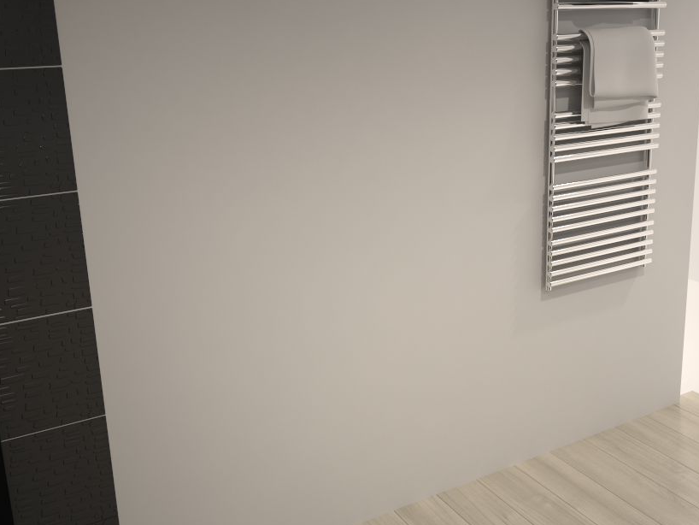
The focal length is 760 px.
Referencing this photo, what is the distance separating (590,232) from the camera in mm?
2496

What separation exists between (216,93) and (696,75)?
176 cm

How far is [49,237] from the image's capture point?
1731 millimetres

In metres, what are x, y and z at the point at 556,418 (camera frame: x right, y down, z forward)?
(0.73, 0.55, 2.68)

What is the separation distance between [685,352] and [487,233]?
1642 mm

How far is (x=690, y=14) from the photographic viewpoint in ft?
8.30

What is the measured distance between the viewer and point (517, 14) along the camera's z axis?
7.19 feet

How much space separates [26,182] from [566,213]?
1635 millimetres

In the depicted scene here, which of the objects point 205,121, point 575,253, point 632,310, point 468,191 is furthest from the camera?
point 632,310

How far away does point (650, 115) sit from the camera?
249 centimetres

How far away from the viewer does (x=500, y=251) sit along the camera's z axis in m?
2.38

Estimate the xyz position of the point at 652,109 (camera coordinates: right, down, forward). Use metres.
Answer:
(1.03, -0.52, 2.51)

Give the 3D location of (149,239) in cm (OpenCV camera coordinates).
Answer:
(-48, -6, 184)

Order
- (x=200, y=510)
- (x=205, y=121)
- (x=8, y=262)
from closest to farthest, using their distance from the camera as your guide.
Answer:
(x=8, y=262) → (x=205, y=121) → (x=200, y=510)

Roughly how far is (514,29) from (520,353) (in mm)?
1046

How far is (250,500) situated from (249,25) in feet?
4.21

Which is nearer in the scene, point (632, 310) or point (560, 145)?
point (560, 145)

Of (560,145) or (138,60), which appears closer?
(138,60)

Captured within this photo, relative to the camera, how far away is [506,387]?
253cm

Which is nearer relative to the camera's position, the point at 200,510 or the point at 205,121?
the point at 205,121

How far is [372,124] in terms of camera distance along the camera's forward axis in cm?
205

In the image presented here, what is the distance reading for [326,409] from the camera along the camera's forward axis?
221cm

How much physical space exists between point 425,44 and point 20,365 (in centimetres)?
131
